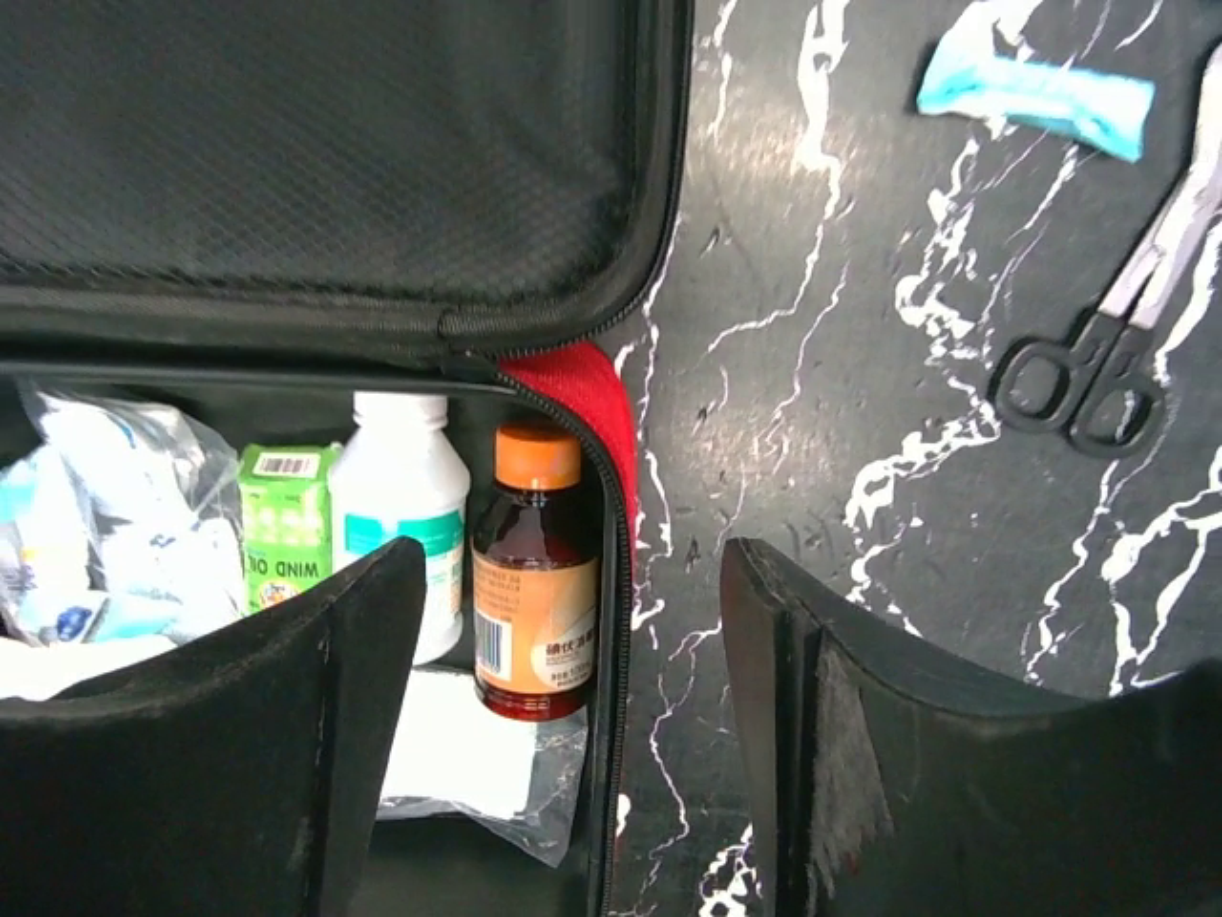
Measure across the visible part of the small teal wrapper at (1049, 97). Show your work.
Real span ≈ 7.4 cm
Edges: (926, 69), (1145, 120)
Span in pixels = √((1145 - 926)² + (120 - 69)²) = 225 px
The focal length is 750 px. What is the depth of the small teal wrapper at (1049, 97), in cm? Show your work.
Depth = focal length · real span / span in pixels = 750 · 7.4 / 225 = 24.7 cm
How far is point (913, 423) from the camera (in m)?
0.276
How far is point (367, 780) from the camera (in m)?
0.113
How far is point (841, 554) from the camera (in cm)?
29.5
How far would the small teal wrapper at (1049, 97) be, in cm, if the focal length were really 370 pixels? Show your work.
Depth = focal length · real span / span in pixels = 370 · 7.4 / 225 = 12.2 cm
